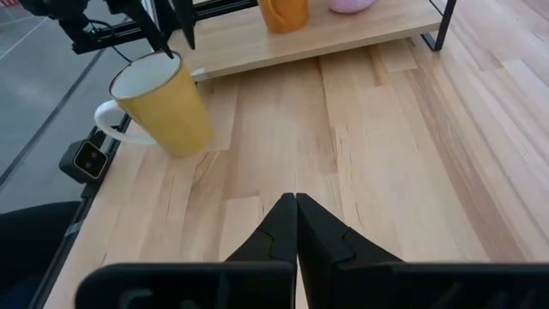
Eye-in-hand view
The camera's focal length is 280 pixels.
**Question:** Shift needed to aim at the yellow mug at pixel (153, 91), excluding any forward motion?
**Answer:** 0.142 m left, then 0.016 m up

**Question:** Given the gripper's current pointing direction, how far ahead of the fingertips is the orange mug at pixel (285, 13)?
**Answer:** roughly 0.375 m

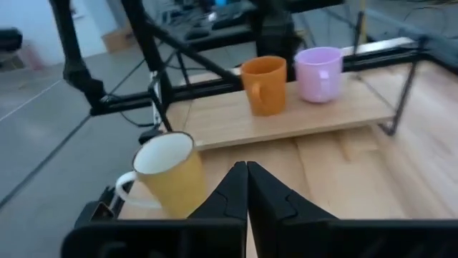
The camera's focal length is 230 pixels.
**Question:** Shift needed to aim at the larger mug at pixel (183, 186), excluding any forward motion?
**Answer:** 0.073 m left, then 0.136 m down

**Question:** Given the gripper's current pointing direction, how far ahead of the fingertips is the larger mug at pixel (183, 186)?
**Answer:** roughly 0.188 m

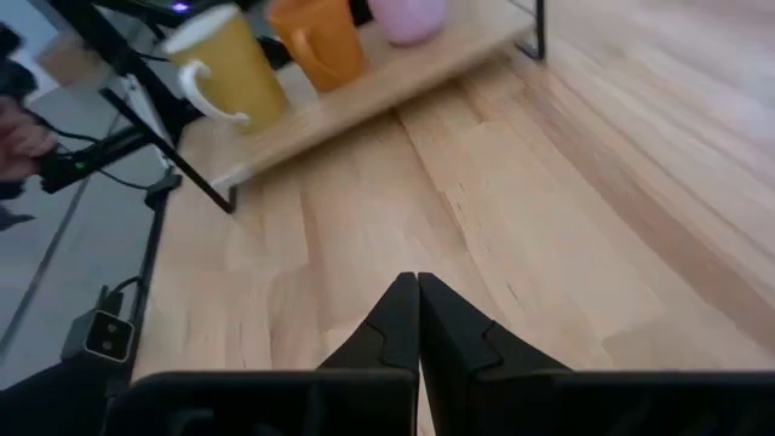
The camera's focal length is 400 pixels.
**Question:** Shift needed to aim at the orange mug at pixel (313, 24), excluding any forward motion?
**Answer:** 0.083 m left, then 0.103 m up

**Question:** Given the gripper's current pointing direction, how far ahead of the fingertips is the orange mug at pixel (313, 24)?
**Answer:** roughly 0.349 m

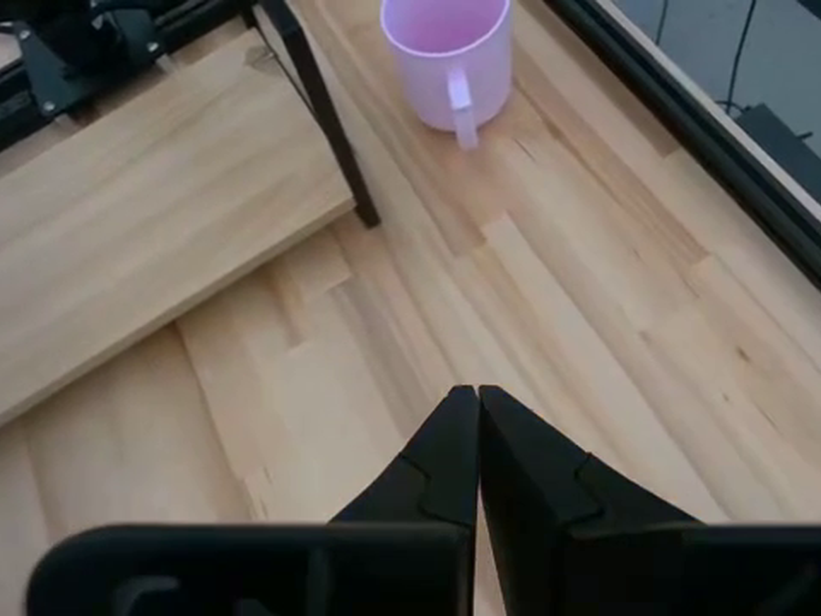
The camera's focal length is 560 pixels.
**Question:** Given the gripper's current pointing direction, how far ahead of the fingertips is the mug at pixel (447, 35)?
**Answer:** roughly 0.351 m

